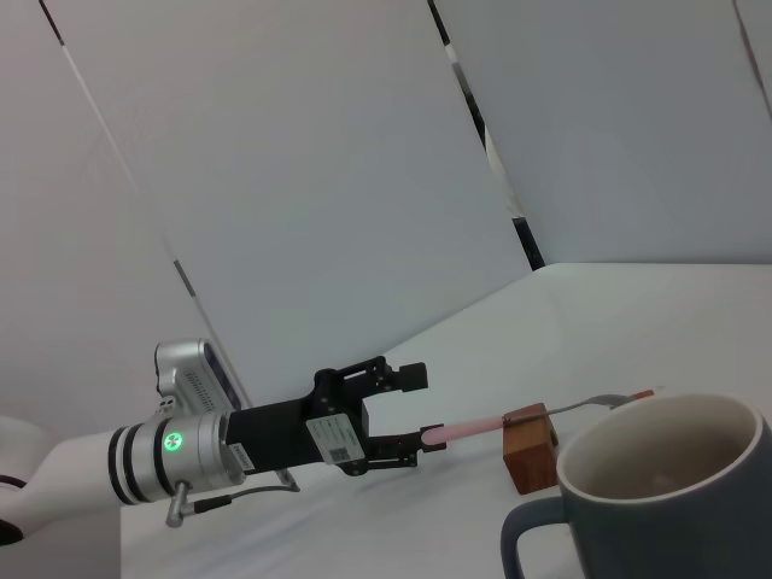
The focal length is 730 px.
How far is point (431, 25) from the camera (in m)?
0.926
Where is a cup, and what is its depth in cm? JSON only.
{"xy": [666, 497], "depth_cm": 26.3}
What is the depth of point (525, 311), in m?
0.834
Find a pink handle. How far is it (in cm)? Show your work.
Position in the image: (440, 434)
Edges: (422, 439), (502, 423)
Size in pixels = sqrt((502 - 422)**2 + (439 - 423)**2) = 82 px
True size ~ 6.0 cm
Depth = focal length * true size / size in pixels = 730 * 6.0 / 82 = 53.4 cm
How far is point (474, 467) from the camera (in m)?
0.533
